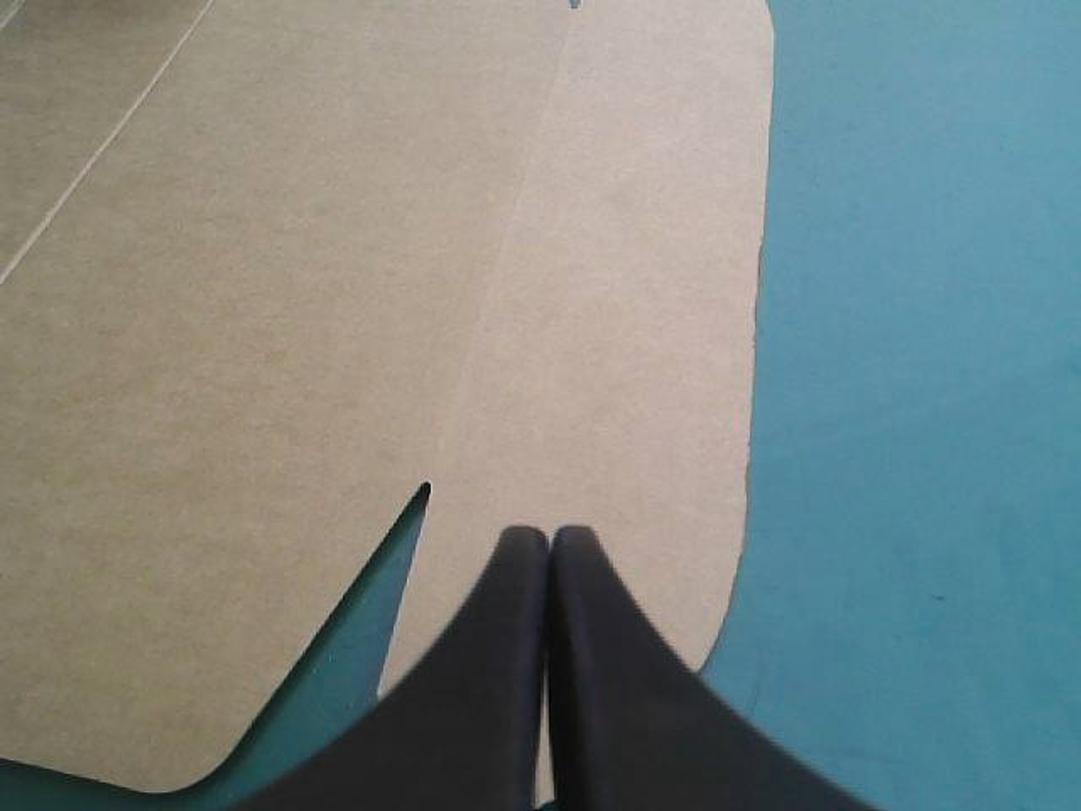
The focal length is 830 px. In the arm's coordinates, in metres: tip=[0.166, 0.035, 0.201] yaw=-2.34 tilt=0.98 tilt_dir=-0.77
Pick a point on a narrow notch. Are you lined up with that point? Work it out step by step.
Narrow notch: pixel (397, 549)
Where the gripper would land, going straight down: (538, 756)
Error right in the image ≈ -0.044 m
Error up in the image ≈ 0.055 m
Image right, in the arm's axes = (cos(yaw), sin(yaw)) = (cos(-2.34), sin(-2.34)) = (-0.696, -0.718)
Image up, in the arm's axes = (-sin(yaw), cos(yaw)) = (0.718, -0.696)
Move = error right × image right + error up × image up = -0.044 × (-0.696, -0.718) + 0.055 × (0.718, -0.696) = (0.070, -0.007) m
New position = tip + move = (0.166, 0.035) + (0.070, -0.007) = (0.236, 0.028) m
Length of the move = √(0.070² + (-0.007)²) = 0.070 m
Lined up (within 0.02 m)? 0.070 ≥ 0.02, so no
